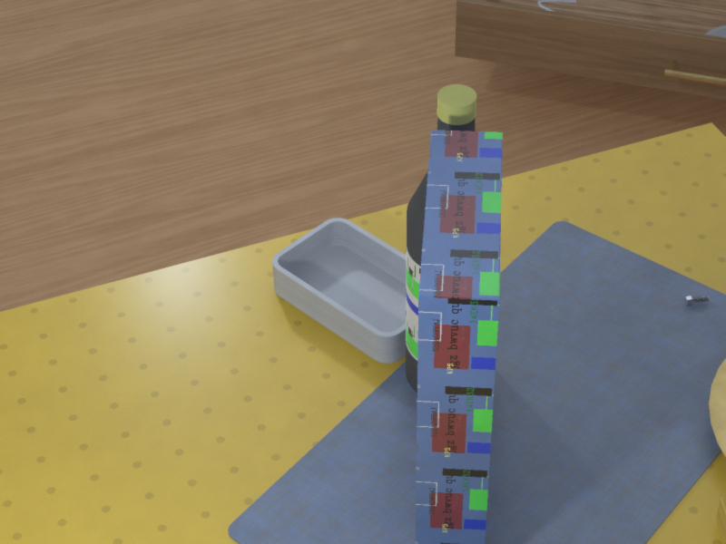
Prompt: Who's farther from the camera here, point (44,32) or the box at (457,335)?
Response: Between point (44,32) and the box at (457,335), the one lying at greater depth is point (44,32).

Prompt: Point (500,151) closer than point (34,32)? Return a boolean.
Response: True

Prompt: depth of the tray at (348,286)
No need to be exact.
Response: By my estimate, the tray at (348,286) is 1.5 m from the camera.

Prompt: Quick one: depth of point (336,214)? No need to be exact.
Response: Point (336,214) appears at a camera distance of 2.6 m.

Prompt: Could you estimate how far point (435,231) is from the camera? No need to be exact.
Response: The distance between the lens and point (435,231) is 1.1 m.

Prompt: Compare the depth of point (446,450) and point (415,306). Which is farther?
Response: Between point (446,450) and point (415,306), the more distant from the lens is point (415,306).

